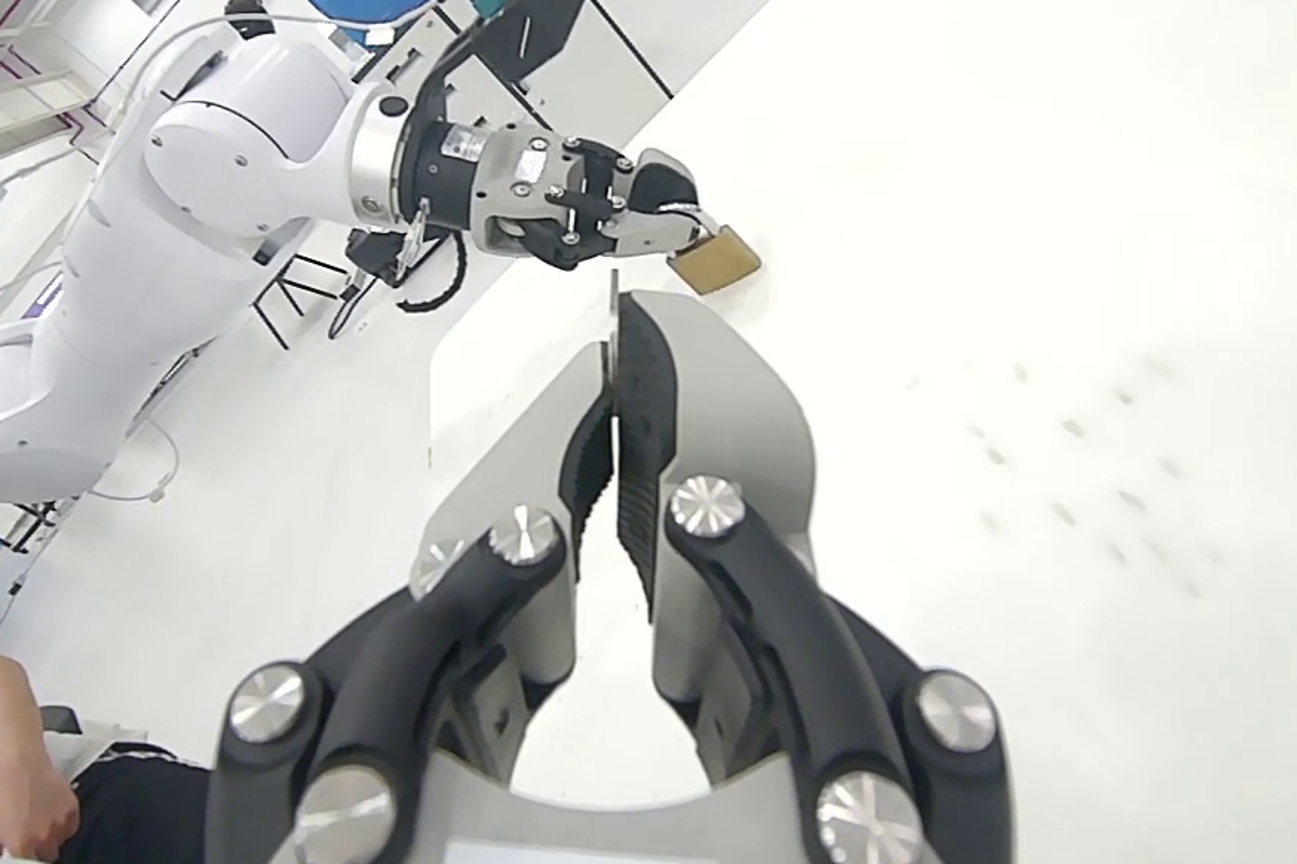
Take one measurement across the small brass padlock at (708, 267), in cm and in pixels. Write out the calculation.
True size ≈ 4.2 cm
Opposite edges: (684, 282), (747, 245)
Size in the image = √((747 - 684)² + (282 - 245)²) = 73 px
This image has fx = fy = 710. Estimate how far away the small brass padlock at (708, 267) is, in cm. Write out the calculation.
Depth = focal length × true size / size in the image = 710 × 4.2 / 73 = 40.8 cm
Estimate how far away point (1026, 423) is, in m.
0.23
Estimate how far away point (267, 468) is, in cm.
354.9
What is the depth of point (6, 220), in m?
5.26
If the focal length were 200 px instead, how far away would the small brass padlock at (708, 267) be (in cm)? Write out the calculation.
Depth = focal length × true size / size in the image = 200 × 4.2 / 73 = 11.5 cm
